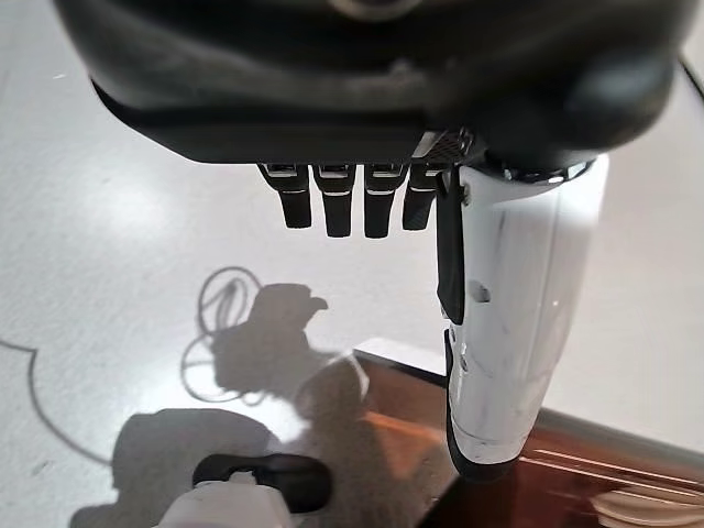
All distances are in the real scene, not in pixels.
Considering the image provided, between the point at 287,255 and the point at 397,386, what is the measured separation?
0.900ft

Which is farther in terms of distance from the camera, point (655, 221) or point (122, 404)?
point (655, 221)

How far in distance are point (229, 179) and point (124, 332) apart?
272 mm

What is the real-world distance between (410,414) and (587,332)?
1.388 feet

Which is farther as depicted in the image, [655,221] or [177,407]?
[655,221]

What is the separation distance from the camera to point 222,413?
1.594 ft

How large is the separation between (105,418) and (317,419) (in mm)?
269

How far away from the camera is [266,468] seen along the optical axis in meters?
0.467

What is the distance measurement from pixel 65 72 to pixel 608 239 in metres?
1.093

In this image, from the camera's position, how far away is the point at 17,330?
448 mm

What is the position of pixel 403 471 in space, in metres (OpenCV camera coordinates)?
(0.061, 0.317, 0.531)

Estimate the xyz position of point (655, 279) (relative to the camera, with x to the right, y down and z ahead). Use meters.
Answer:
(0.676, 0.051, 0.824)

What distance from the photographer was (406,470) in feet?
1.750

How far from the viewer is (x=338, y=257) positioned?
1.996 ft

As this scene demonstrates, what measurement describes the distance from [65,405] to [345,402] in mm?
357

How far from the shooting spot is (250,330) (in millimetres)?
528

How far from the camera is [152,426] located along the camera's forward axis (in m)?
0.458

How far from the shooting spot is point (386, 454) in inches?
20.91

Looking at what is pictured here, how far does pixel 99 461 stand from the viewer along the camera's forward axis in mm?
433

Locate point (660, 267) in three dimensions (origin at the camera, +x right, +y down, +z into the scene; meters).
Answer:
(0.703, 0.023, 0.841)

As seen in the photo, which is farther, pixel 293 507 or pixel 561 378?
pixel 561 378
